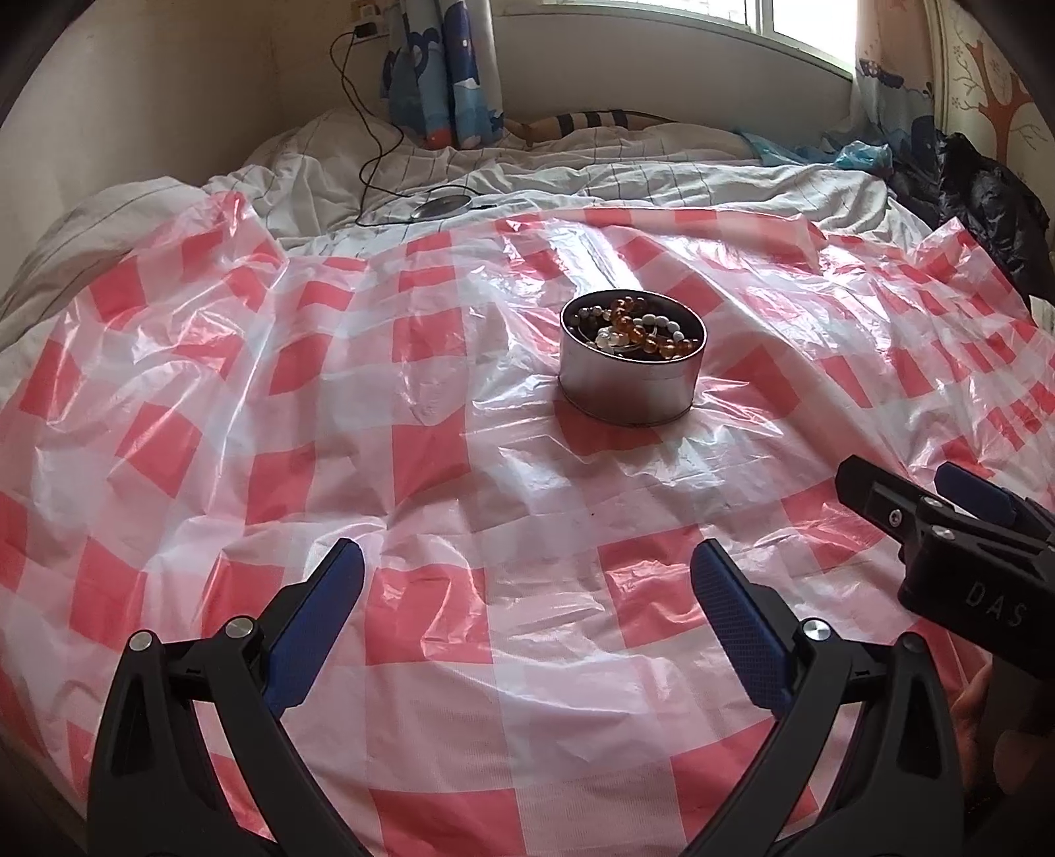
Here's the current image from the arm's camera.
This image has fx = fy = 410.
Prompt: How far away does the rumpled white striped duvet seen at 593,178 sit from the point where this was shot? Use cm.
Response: 63.2 centimeters

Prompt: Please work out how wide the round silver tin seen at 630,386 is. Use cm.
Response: 8.7 centimeters

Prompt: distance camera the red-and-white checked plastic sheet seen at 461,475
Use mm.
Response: 223 millimeters

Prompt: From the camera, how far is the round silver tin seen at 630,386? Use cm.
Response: 22.9 centimeters

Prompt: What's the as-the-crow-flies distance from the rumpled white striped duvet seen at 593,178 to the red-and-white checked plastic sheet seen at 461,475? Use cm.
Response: 65.1 centimeters

